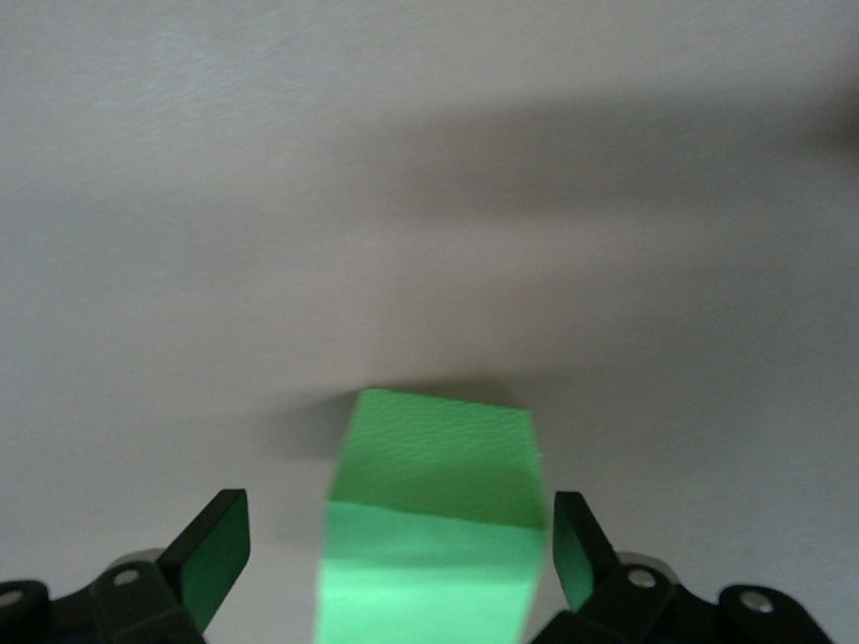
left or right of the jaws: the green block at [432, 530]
Aligning the TCP with the green block at [432, 530] requires a shift to the right.
